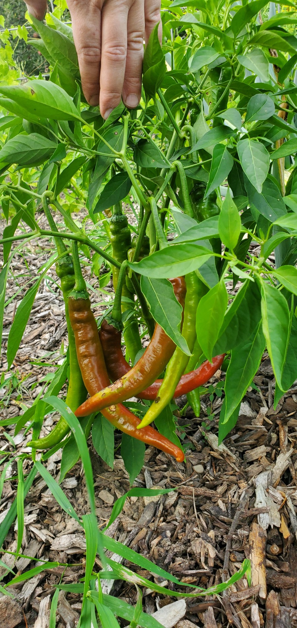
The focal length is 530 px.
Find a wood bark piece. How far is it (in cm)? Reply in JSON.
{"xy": [258, 558], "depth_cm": 41.8}
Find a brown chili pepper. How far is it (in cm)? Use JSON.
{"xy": [100, 372], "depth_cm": 42.1}
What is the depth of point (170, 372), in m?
0.392
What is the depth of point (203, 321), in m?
0.287
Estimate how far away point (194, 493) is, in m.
0.478
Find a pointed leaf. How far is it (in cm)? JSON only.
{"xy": [165, 308], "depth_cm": 33.0}
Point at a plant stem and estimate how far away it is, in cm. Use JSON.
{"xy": [118, 294], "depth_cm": 41.7}
